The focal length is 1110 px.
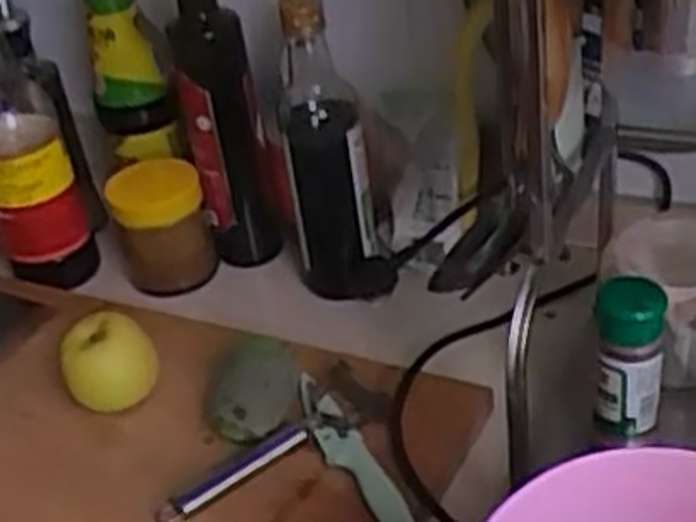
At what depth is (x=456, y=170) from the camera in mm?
968

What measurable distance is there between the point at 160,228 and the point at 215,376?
0.655ft

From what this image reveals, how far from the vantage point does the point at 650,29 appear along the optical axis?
1.876 ft

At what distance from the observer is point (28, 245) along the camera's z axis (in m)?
1.045

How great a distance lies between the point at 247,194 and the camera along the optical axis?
0.983 m

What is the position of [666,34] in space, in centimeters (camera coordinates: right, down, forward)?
(16.3, -11.6, 57.2)

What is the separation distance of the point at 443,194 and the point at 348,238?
0.289ft

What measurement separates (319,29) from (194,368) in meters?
0.268

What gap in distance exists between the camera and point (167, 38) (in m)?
0.941

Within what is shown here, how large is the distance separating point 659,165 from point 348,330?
11.54 inches

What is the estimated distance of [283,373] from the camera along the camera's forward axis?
766 mm

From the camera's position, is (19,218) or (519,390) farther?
(19,218)

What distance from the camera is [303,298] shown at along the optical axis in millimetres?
980

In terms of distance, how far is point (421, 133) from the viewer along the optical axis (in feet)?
3.132

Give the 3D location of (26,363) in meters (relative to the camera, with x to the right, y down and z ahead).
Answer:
(-0.251, 0.080, 0.876)

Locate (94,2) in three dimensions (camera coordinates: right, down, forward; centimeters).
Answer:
(-21.3, -21.8, 95.5)

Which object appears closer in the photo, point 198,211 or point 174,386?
point 174,386

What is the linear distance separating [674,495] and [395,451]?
0.275m

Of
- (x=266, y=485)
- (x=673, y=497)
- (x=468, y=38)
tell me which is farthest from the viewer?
(x=468, y=38)

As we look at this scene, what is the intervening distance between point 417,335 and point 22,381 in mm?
331

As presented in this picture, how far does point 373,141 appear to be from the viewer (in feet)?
3.324

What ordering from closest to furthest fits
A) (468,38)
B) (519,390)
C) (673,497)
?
(673,497) → (519,390) → (468,38)
